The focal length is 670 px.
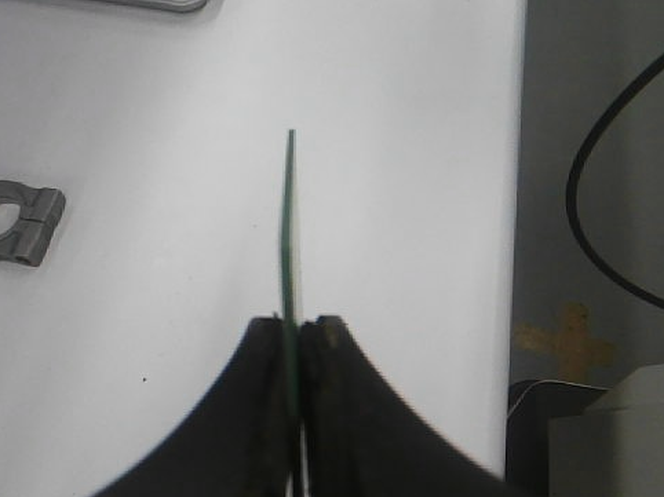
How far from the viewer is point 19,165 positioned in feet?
1.117

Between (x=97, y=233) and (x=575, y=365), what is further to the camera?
(x=575, y=365)

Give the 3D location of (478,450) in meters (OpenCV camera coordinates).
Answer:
(0.058, 0.081, 0.281)

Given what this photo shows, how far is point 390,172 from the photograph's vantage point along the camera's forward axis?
0.341m

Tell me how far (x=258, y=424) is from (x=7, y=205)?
288 mm

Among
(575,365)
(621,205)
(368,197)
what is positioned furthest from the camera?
(621,205)

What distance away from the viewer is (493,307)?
1.014 ft

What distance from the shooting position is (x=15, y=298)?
308 millimetres

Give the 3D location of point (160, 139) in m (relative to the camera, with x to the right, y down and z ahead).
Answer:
(-0.090, -0.057, 0.349)

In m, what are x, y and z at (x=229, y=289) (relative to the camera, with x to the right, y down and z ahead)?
(-0.047, 0.019, 0.311)

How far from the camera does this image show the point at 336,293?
1.020 feet

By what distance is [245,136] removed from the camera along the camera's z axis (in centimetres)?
35.1

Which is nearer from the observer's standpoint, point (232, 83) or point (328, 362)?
point (328, 362)

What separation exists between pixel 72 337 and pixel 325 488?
24.1cm

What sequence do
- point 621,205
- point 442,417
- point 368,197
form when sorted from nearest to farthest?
point 442,417 < point 368,197 < point 621,205

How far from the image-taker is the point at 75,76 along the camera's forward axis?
1.208 feet

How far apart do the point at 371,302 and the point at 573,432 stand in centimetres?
55.4

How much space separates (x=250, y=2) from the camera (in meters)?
0.396

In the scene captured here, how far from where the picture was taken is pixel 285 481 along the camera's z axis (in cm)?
9.3

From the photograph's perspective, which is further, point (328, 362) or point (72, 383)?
point (72, 383)

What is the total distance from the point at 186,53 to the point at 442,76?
0.145 metres

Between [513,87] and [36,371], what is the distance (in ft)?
0.908

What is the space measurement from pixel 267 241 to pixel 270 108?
81 mm
